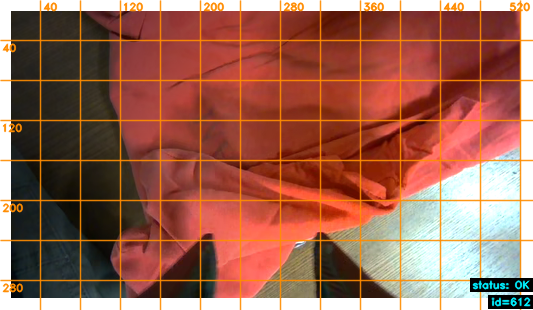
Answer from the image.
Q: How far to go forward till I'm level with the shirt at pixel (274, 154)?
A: About 14.0 centimetres
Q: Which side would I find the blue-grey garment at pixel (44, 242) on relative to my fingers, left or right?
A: Left
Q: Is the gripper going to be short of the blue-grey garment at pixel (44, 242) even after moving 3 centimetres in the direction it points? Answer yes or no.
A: Yes
